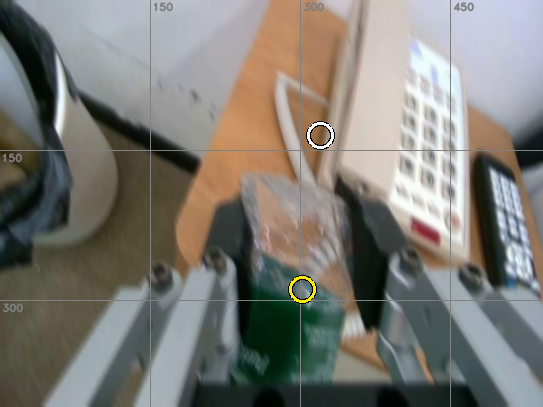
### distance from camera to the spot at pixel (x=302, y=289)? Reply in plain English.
Looks like 3.6 inches.

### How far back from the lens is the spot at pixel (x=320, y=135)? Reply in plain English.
It's about 11.6 inches away.

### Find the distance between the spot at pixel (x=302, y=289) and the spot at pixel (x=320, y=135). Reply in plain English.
It comes to 8.7 inches.

